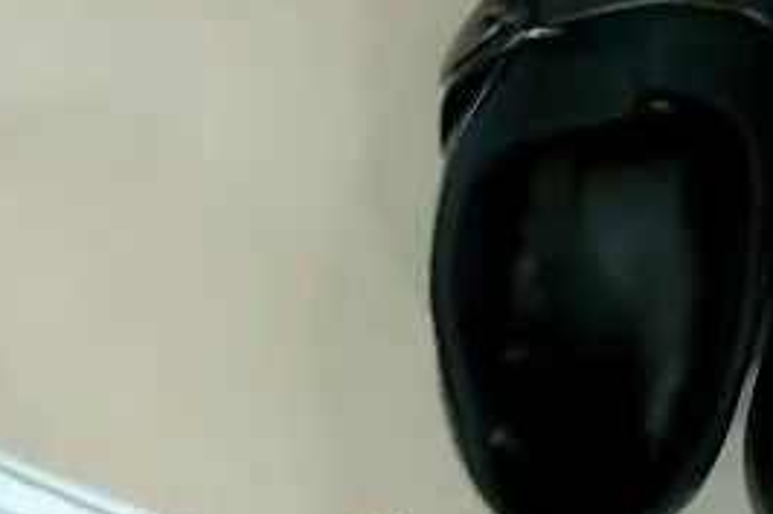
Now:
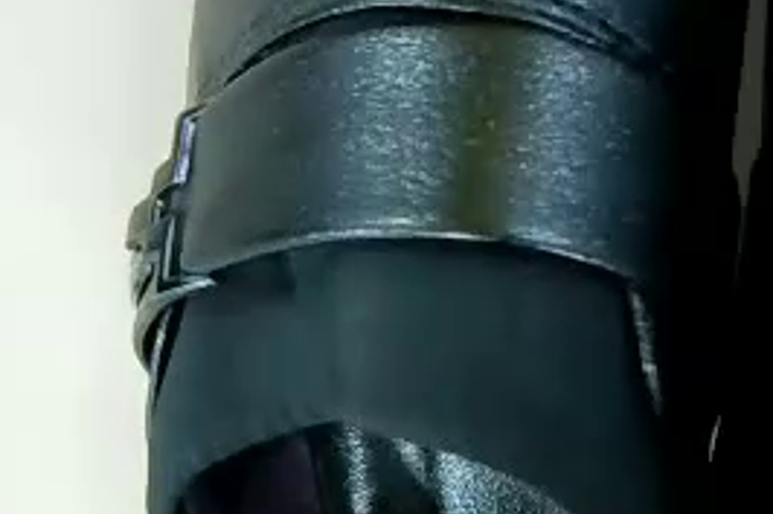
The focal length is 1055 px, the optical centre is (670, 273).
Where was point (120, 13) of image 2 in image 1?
out of view
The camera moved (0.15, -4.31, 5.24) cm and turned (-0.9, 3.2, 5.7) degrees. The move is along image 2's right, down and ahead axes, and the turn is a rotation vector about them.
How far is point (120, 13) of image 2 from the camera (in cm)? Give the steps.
Match in image 1: out of view, so can't triangulate
Estimated depth ≈ 21.3 cm
